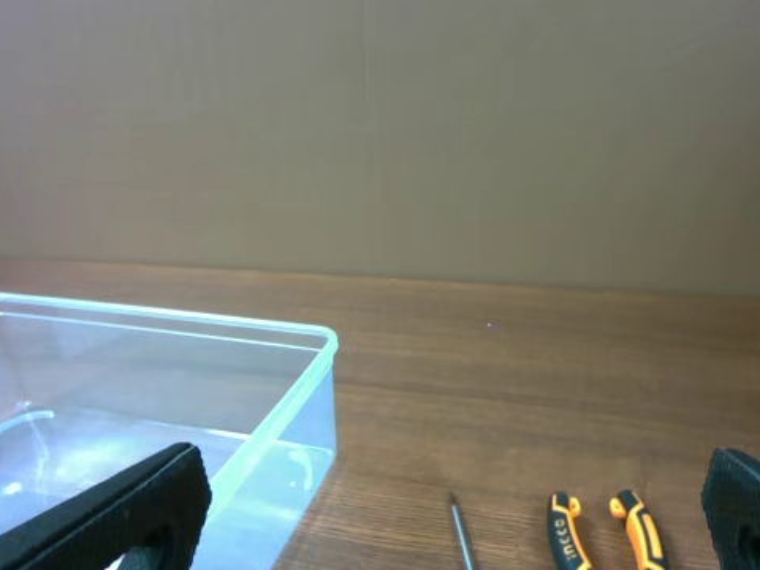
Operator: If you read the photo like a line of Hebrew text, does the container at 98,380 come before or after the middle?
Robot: After
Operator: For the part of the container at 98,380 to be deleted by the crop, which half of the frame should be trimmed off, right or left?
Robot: Left
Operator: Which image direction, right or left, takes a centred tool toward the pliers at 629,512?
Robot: Right
